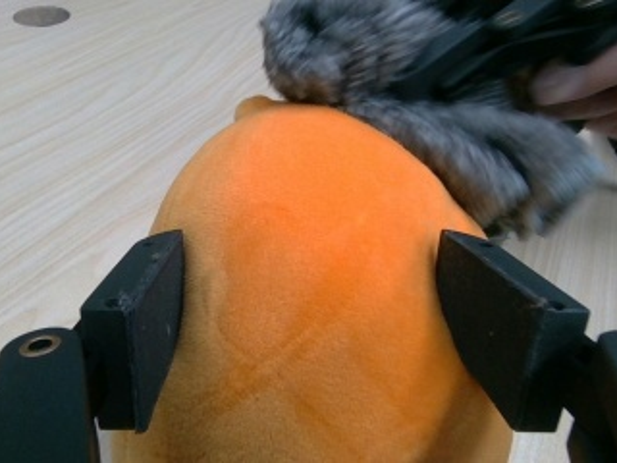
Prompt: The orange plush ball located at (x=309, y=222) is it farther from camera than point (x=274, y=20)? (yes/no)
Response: No

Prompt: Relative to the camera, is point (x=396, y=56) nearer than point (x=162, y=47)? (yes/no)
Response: Yes

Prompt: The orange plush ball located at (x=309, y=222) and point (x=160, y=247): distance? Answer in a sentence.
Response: In the real scene, the orange plush ball located at (x=309, y=222) and point (x=160, y=247) are separated by 3.2 cm, point to point.

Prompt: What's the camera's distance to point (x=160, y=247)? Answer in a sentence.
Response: The camera sees point (x=160, y=247) at a depth of 8.5 cm.

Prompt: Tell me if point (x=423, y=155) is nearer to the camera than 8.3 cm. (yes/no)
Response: No

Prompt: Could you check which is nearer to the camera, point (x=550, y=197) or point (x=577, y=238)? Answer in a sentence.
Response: Between point (x=577, y=238) and point (x=550, y=197), the nearer to the camera turns out to be point (x=550, y=197).

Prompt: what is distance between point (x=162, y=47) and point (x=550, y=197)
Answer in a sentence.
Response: A string stretched from point (x=162, y=47) to point (x=550, y=197) would measure 34.2 cm.

